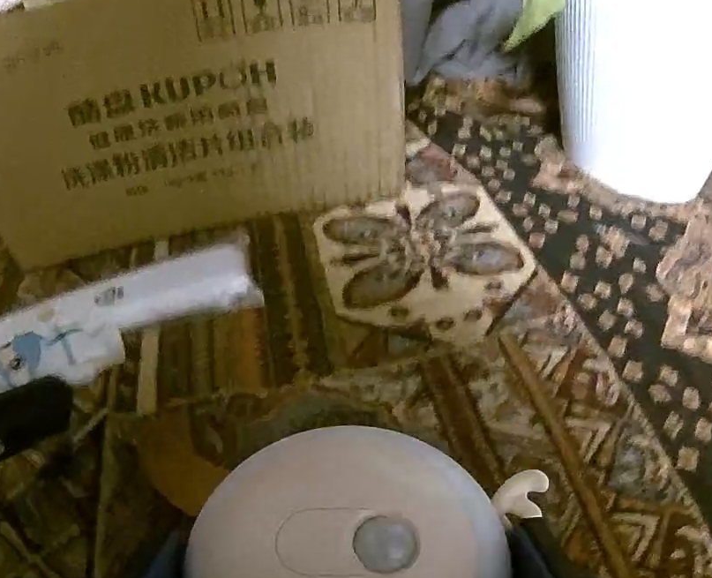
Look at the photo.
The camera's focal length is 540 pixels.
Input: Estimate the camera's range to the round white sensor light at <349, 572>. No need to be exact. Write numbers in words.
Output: eighty-nine millimetres
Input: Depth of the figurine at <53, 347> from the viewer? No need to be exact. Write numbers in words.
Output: one hundred fifty-three millimetres
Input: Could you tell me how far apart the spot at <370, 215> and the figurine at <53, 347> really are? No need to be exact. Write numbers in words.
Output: one hundred eighty-six millimetres
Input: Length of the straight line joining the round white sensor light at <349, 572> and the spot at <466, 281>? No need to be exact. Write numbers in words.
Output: one hundred seventy-seven millimetres
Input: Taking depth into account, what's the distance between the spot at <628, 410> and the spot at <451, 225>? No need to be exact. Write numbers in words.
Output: one hundred thirty-eight millimetres
